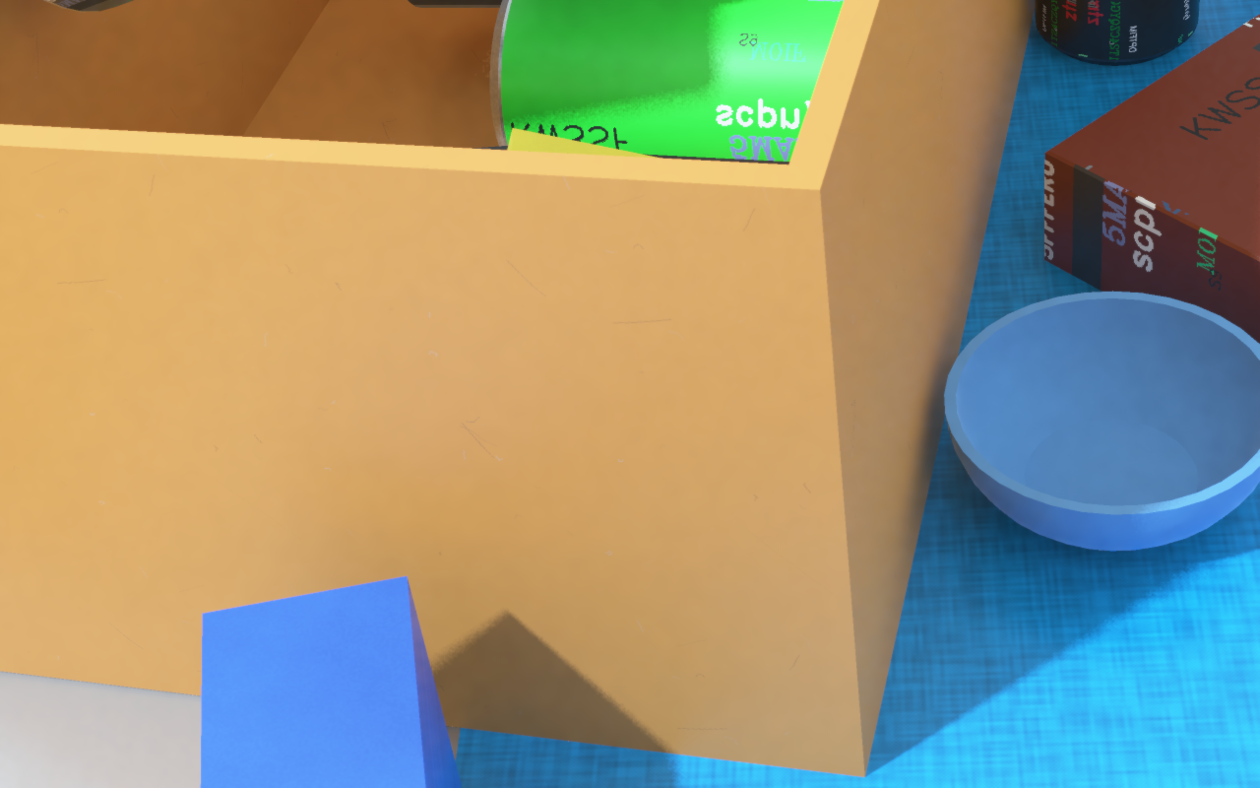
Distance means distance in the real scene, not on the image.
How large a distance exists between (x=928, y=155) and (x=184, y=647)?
220mm

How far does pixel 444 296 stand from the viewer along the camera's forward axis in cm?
45.8

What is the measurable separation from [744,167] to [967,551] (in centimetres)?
18.6

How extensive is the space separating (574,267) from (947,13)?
0.164 meters

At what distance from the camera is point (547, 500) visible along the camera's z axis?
0.491m

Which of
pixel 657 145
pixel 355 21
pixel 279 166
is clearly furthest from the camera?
pixel 355 21

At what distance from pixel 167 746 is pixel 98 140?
173 millimetres

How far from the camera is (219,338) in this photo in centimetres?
48.3

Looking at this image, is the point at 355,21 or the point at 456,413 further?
the point at 355,21

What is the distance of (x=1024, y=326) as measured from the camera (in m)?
0.598

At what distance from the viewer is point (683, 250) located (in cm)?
43.4

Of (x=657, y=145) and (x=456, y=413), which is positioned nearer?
(x=456, y=413)

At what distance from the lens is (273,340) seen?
479 mm

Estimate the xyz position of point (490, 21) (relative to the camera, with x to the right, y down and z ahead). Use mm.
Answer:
(-49, -132, 796)

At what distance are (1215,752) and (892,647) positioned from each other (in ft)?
0.265

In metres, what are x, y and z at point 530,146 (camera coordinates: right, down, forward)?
(-0.025, -0.063, 0.573)

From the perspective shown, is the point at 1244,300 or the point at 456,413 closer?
the point at 456,413

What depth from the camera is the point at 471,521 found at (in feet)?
1.647

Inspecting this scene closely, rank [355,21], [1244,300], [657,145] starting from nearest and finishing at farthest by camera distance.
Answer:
[1244,300], [657,145], [355,21]

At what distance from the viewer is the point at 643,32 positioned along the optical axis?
0.664 m

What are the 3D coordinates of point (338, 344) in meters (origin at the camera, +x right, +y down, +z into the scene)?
(-0.062, -0.010, 0.475)

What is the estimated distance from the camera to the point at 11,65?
61.6 centimetres

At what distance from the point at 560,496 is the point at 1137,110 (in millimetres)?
247
